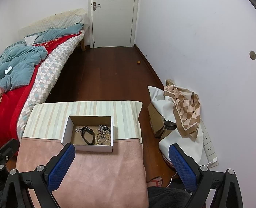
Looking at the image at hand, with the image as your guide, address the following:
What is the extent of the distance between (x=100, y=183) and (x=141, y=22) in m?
2.21

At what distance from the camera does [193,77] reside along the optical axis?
75.2 cm

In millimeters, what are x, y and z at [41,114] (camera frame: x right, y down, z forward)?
(-452, 44, 460)

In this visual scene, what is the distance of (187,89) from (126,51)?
5.349 feet

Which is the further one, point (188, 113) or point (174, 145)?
point (188, 113)

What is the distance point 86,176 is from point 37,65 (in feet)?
2.97

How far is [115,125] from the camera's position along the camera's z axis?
472mm

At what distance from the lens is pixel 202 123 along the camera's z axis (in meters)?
0.69

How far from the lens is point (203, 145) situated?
0.66 m

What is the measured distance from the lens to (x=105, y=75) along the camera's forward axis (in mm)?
1460

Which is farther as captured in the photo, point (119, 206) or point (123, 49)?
point (123, 49)

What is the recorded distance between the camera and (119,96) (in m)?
1.22

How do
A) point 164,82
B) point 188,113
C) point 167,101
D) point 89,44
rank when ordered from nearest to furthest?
1. point 188,113
2. point 167,101
3. point 164,82
4. point 89,44

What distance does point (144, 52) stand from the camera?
179.0 cm

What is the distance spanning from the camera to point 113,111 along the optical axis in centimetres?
52.0

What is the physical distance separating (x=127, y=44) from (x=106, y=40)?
1.507ft

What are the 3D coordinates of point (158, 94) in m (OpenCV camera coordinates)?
(0.273, -0.085, 0.974)
